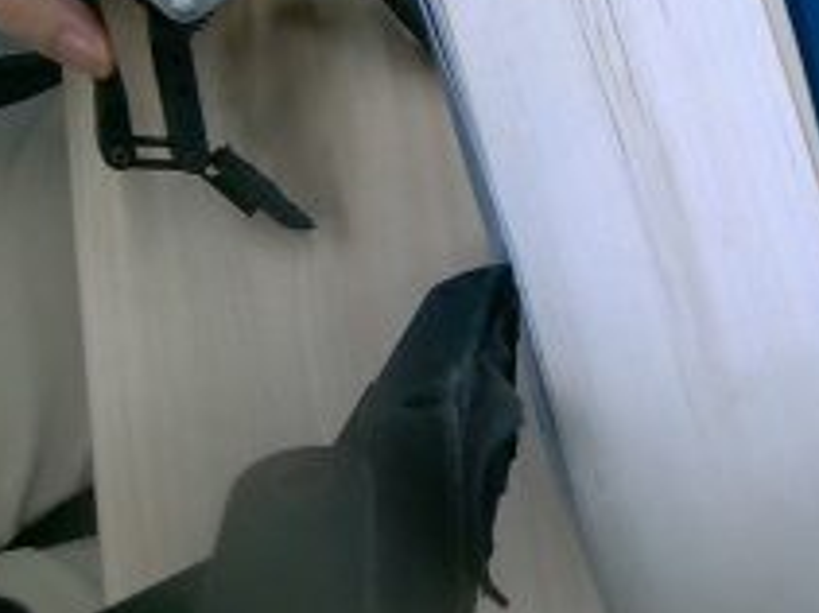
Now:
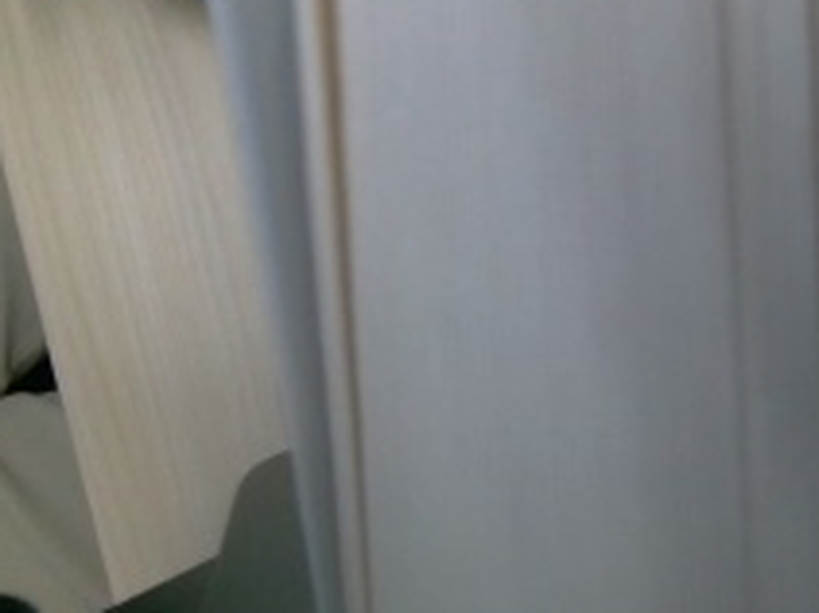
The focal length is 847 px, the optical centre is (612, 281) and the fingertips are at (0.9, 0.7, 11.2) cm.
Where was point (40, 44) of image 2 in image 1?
[134, 253]
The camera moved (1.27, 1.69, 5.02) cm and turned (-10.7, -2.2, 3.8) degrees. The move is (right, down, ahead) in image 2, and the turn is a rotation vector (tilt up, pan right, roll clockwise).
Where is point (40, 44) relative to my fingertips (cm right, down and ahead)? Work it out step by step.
Same point in image 1: (134, 253)
Lens distortion: small
With the camera's turn undone = (134, 253) rotated by (10.7, 2.2, -3.8) degrees = (161, 125)
Parallax in x = 161 - 40 = 121 px
Pixels from centre = 161 - 612 = -451 px
Depth = (focal length * move right - pixels from centre * move ahead) / parallax = (847 * 1.27 - (-451) * 5.02) / 121 = (1075.69 - (-2264.02)) / 121 = 3339.71 / 121 = 27.6 cm
Right of the camera ≈ -18.8 cm
Down from the camera ≈ -7.8 cm
From the fingertips = (right, down, depth) - fingertips = (-18.8, -7.8, 27.6) - (0.9, 0.7, 11.2) = (-19.7, -8.5, 16.4) cm
Between the fingers? no
